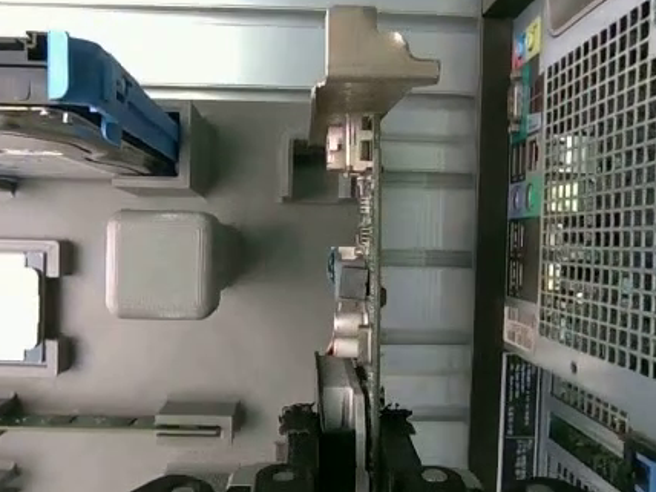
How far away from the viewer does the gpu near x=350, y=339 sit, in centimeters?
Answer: 15.8
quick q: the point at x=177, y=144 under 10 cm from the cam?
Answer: no
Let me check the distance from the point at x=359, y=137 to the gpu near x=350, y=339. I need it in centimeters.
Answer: 5.2
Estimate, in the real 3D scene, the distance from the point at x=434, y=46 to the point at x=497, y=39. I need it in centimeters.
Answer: 3.1
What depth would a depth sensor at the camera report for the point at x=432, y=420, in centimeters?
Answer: 30.9
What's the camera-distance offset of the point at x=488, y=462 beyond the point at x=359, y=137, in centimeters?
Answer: 14.6
